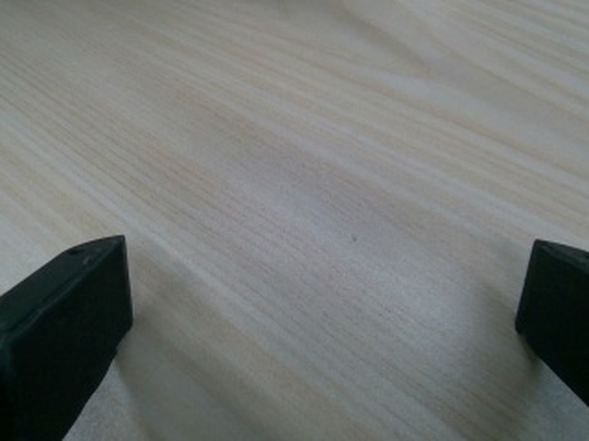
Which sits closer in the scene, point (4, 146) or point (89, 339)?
point (89, 339)

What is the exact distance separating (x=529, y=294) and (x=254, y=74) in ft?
0.341

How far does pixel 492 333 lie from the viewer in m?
0.099

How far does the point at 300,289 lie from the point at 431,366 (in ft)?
0.118

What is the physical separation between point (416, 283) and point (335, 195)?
33 mm

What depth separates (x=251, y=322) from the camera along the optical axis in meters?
0.099

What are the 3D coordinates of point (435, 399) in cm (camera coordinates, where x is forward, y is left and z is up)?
(9.2, -3.2, -4.1)

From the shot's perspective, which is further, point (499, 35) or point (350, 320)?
point (499, 35)

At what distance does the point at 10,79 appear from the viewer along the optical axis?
13.3 cm

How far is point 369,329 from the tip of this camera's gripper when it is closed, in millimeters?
28

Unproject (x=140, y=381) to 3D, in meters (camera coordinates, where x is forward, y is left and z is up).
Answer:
(0.093, 0.036, -0.038)

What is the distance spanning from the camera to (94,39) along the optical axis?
0.142 meters

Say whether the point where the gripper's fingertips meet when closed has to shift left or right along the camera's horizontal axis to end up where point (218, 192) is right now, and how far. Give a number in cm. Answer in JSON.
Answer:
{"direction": "left", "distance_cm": 2.8}

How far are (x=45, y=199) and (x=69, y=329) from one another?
0.219ft

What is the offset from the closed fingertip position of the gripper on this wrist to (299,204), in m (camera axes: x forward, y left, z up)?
(0.001, 0.004, 0.011)

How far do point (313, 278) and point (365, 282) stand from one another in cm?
1.3

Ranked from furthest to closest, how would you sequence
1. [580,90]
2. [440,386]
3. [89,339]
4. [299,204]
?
[580,90] > [299,204] > [440,386] > [89,339]

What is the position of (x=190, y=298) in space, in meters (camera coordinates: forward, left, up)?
(0.101, 0.027, -0.020)

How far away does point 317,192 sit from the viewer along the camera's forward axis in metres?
0.116

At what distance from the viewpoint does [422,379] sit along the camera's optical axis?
0.094 metres

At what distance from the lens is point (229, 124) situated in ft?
0.413

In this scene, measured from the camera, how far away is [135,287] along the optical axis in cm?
10.2

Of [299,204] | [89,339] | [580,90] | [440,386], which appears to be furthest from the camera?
[580,90]

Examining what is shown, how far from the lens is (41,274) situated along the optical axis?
65mm

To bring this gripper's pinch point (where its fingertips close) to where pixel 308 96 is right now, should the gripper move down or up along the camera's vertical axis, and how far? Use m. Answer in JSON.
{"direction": "up", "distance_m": 0.047}

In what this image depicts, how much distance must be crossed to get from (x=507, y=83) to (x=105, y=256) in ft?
0.443
